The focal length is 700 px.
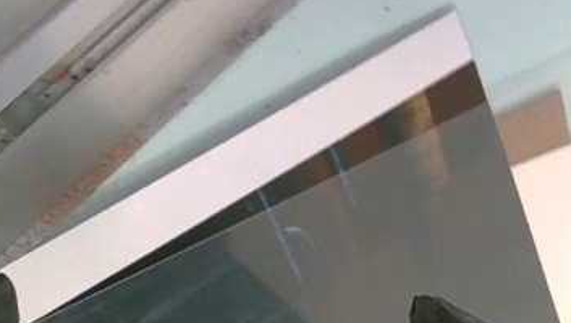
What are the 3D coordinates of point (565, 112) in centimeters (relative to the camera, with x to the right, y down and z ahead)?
(9.3, -1.6, 24.5)

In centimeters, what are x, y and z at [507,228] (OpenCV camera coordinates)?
(7.3, 2.3, 23.9)

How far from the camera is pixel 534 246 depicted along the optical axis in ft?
0.805

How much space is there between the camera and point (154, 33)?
19.1 cm

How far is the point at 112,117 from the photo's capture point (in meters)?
0.185

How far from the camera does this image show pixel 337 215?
0.208 meters

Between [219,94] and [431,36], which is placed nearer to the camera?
[219,94]

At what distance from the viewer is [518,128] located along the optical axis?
23.7 cm

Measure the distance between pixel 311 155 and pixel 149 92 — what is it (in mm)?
49

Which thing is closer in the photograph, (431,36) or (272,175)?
(272,175)

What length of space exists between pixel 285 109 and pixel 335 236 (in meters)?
0.042

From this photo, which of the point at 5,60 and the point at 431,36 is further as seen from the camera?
the point at 431,36

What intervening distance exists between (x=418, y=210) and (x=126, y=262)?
0.306 ft

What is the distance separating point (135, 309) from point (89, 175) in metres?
0.038

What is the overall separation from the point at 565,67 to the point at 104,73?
0.498ft

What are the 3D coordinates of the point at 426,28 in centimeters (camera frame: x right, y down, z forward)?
(4.1, -3.9, 21.6)

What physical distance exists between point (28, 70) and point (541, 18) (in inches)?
6.32

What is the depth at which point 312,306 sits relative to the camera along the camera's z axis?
20.7 cm

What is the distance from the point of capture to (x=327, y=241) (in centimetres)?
20.7

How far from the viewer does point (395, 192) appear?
0.217m

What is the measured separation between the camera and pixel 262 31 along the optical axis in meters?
0.194
